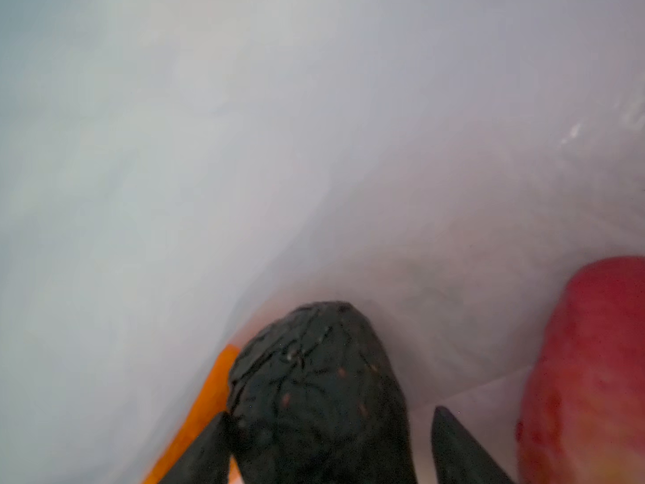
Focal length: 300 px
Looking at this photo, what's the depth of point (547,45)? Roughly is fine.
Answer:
10 cm
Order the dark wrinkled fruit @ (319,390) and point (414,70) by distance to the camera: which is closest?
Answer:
The dark wrinkled fruit @ (319,390)
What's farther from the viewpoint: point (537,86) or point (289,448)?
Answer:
Point (537,86)
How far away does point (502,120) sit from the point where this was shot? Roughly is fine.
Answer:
10 cm
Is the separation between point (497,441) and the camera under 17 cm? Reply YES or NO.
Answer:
YES
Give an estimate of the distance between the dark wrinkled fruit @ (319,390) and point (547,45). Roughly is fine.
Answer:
12 cm
